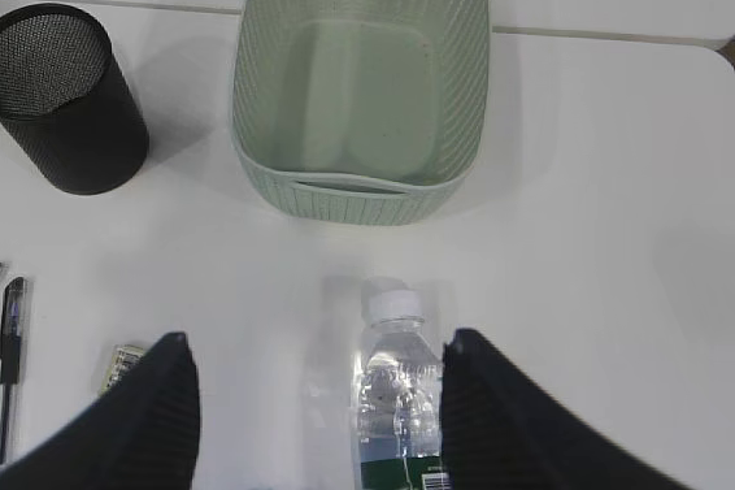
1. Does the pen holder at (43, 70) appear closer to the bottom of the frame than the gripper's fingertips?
No.
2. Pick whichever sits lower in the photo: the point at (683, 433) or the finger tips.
The point at (683, 433).
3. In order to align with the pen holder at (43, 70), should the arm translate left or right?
Left.
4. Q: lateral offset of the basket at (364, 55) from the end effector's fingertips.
Right by 0.045 metres.
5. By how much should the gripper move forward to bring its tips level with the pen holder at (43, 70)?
0.338 metres.
